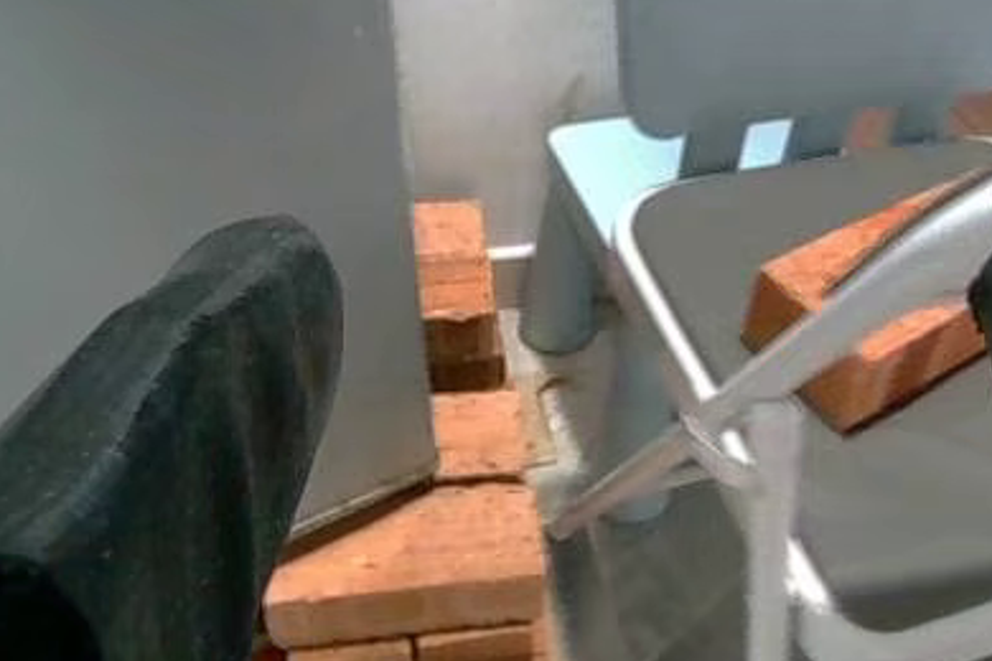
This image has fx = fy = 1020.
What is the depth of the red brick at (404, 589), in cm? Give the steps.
Real size ≈ 9.3 cm
Opposite edges: (395, 508), (410, 634)
Size in the image = √((410 − 395)² + (634 − 508)²) = 127 px
Depth = focal length × real size / size in the image = 1020 × 9.3 / 127 = 74.7 cm
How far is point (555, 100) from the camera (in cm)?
109.6
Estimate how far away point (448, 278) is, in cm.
98.4
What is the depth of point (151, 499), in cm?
6.4
